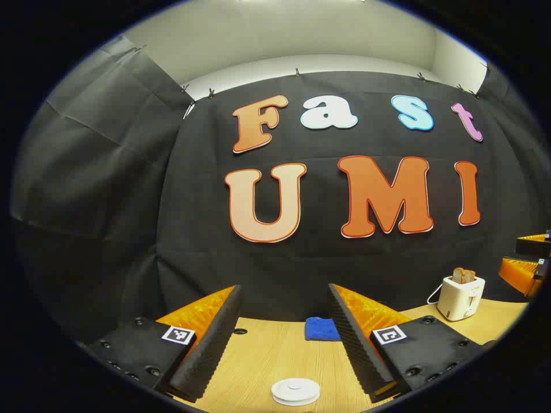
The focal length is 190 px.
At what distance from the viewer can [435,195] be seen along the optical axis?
0.492 meters

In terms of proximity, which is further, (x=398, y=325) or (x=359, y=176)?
(x=359, y=176)

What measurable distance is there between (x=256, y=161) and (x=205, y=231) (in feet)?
1.280

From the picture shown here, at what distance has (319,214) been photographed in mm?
611

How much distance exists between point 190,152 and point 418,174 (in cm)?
100.2

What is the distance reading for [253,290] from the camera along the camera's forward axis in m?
0.643

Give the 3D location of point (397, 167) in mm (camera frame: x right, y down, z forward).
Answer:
(442, -163, 549)

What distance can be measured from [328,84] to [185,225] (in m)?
1.084

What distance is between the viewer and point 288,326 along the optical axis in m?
0.565

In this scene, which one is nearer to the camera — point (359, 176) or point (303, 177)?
point (359, 176)

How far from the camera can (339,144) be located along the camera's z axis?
25.27 inches

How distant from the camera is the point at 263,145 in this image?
2.429 feet

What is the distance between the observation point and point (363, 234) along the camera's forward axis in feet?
1.811

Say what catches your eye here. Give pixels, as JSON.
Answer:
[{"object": "white teacup lid", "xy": [295, 392]}]

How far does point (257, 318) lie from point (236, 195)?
588 mm

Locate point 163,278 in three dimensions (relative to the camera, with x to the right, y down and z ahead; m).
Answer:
(-0.486, 0.347, 0.626)

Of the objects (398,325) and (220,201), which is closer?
(398,325)

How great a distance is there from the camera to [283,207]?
65.4cm
